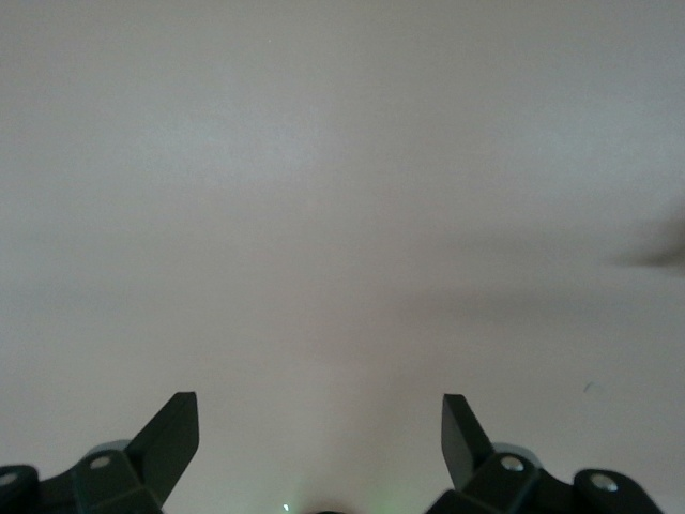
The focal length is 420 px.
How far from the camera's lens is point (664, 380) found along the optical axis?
610mm

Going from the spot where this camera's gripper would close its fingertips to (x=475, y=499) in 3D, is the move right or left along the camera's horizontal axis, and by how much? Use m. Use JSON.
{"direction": "right", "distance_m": 0.038}

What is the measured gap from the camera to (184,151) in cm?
59.4

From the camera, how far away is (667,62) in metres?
0.533

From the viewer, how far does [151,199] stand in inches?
24.04

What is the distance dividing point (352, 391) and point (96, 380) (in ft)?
1.371

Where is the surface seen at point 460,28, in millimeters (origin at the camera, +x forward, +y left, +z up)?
(541, -151, 307)

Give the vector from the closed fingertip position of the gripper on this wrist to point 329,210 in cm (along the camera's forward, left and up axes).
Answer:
(43.2, 1.4, 13.6)

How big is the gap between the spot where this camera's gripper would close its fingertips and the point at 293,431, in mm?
547

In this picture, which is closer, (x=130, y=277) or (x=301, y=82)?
(x=301, y=82)

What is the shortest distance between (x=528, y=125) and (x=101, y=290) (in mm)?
674

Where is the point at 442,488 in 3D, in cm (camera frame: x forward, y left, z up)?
(66.5, -15.6, -36.7)

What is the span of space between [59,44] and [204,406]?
22.56 inches

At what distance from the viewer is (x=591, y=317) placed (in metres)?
0.600

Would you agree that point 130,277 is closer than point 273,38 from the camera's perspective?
No

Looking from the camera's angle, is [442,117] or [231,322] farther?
[231,322]

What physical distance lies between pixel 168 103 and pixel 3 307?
427 millimetres

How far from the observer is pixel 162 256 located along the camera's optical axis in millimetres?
625

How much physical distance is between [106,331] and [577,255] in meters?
0.722

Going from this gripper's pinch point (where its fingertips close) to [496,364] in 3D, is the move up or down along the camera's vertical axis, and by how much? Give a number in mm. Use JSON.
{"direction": "down", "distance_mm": 93}

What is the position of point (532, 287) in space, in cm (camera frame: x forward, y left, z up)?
(59.8, -27.0, -3.7)

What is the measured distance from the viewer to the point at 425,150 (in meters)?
0.572

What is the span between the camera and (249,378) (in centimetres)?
65.3

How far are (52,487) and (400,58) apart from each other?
1.890 ft

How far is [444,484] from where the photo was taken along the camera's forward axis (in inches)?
26.14
